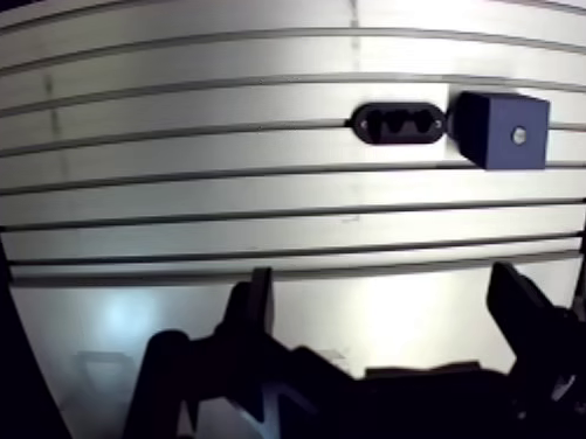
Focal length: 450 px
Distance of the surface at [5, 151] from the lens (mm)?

472

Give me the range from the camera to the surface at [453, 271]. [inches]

21.0

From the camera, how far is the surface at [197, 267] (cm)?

53.0

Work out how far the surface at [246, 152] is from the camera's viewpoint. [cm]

48.2

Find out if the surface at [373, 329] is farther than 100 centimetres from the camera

no

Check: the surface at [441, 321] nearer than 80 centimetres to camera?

yes

